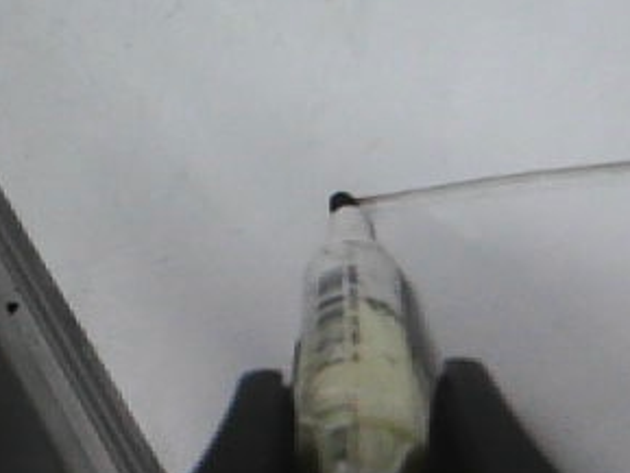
I want to know how far the marker at <362, 323> is from the camera.
a: 69 millimetres
b: 111 millimetres
c: 177 millimetres
d: 43 millimetres
b
What's the distance from my viewpoint to the spot at pixel <511, 463>?
a: 175 millimetres
b: 93 millimetres
c: 50 millimetres
b
What distance separates the spot at pixel <251, 404> from the marker at <362, 323>?
a: 51 millimetres
b: 26 millimetres
c: 14 millimetres
c
What's the distance from my viewpoint to the spot at pixel <511, 64>?
a: 255 millimetres
b: 153 millimetres
b
